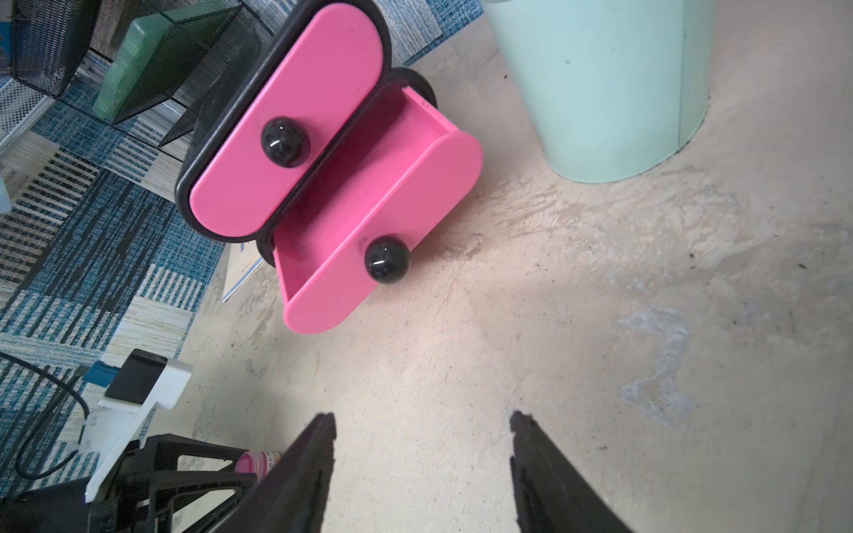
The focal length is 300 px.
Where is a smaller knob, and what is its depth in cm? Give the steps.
Position in the image: (386, 256)
Opposite edges: (364, 260), (409, 260)
Size in pixels = 409 - 364 = 45 px
Actual size ≈ 2.8 cm
Distance = focal length · actual size / size in pixels = 300 · 2.8 / 45 = 18.7 cm
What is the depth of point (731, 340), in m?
0.150
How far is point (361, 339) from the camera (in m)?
0.313
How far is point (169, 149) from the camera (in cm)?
68.9
